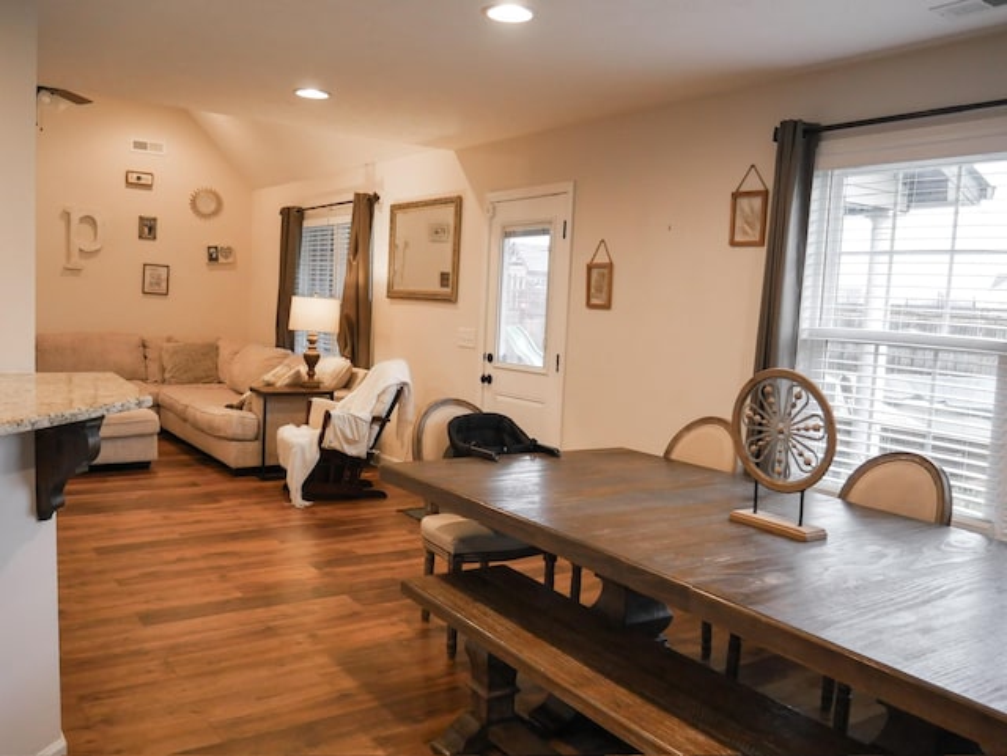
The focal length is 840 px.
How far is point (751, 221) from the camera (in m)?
3.865
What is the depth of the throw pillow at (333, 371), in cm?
640.0
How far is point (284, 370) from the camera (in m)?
6.520
